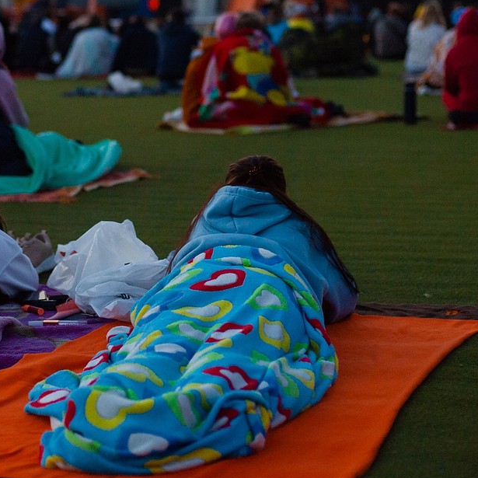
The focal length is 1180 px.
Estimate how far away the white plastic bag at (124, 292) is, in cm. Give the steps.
Endpoints: (73, 297), (166, 272)
True span ≈ 34.9 cm
Span in pixels = √((166 − 73)² + (297 − 272)²) = 96 px
Distance from the camera = focal length × true span / span in pixels = 1180 × 34.9 / 96 = 429.0 cm
